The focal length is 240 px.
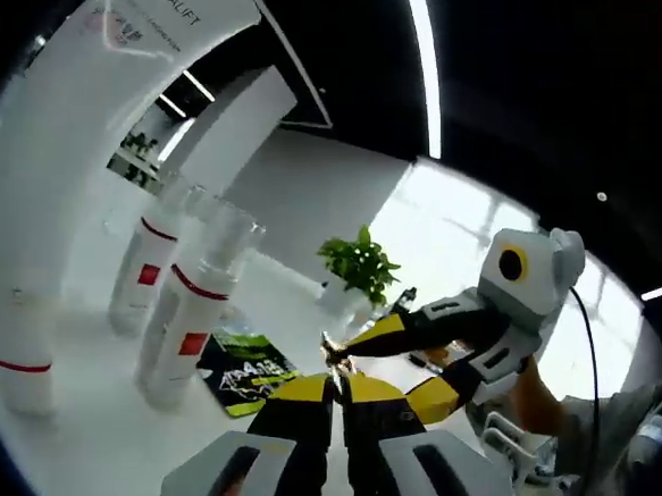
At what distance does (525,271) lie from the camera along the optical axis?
0.416 ft

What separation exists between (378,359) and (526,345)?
18.74 inches

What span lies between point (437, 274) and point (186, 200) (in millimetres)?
2419

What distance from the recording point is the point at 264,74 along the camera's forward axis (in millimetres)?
2223

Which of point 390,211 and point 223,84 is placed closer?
point 390,211

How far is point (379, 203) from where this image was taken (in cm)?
266.5

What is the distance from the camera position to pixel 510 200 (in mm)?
2177

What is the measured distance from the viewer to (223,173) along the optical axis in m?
2.532

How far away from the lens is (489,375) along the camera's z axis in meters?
0.108

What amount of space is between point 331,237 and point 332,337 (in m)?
2.236

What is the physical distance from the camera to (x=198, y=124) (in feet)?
7.562

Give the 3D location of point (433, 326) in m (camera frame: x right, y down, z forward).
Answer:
(0.080, 0.060, 0.170)

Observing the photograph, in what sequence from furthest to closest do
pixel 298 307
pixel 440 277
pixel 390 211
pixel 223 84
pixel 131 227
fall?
pixel 223 84 → pixel 390 211 → pixel 440 277 → pixel 298 307 → pixel 131 227

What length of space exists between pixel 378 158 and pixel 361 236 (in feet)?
7.003

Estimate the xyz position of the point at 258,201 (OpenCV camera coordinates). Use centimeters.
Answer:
(-102.8, -66.9, 327.9)

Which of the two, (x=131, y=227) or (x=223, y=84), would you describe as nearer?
(x=131, y=227)

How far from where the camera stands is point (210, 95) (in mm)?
3375

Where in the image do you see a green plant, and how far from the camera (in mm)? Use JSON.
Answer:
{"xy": [360, 267], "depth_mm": 982}
